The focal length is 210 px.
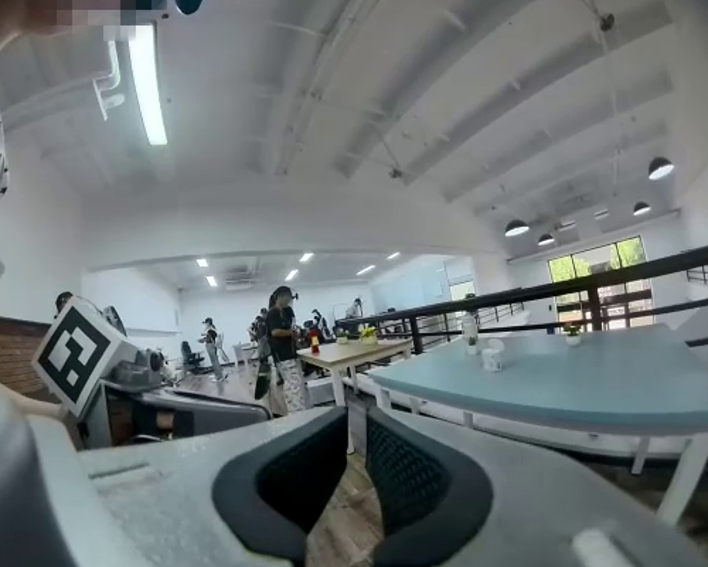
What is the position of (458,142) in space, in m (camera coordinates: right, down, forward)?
(1.822, -2.537, 3.284)

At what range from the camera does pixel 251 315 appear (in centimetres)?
656.6

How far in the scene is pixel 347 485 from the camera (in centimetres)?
100.6

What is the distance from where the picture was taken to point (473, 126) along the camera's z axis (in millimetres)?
2971

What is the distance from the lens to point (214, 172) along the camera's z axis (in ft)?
9.43

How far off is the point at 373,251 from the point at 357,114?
7.389ft

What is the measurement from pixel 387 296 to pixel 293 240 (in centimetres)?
385.3

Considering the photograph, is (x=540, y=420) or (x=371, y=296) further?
(x=371, y=296)

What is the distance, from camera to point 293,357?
2.22m

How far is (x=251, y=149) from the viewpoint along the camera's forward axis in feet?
9.06

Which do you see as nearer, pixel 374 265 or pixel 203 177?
pixel 203 177

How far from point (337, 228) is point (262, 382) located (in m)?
2.59

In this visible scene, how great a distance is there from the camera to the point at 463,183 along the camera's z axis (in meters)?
4.66

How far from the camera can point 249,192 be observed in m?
3.04

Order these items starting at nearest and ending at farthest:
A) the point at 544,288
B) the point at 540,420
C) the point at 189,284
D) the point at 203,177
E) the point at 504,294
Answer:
1. the point at 540,420
2. the point at 544,288
3. the point at 504,294
4. the point at 203,177
5. the point at 189,284

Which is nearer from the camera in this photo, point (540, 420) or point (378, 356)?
point (540, 420)

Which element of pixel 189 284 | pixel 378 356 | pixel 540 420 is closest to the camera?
pixel 540 420

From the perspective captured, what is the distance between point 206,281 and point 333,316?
442.0cm

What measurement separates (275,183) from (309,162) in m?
0.70

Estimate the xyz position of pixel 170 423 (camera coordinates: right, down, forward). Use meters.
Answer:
(-0.120, 0.087, 0.096)

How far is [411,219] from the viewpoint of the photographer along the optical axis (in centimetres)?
446.7

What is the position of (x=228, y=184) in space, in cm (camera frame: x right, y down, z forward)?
(-190.8, -154.3, 292.0)

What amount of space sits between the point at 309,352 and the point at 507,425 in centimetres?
184.3
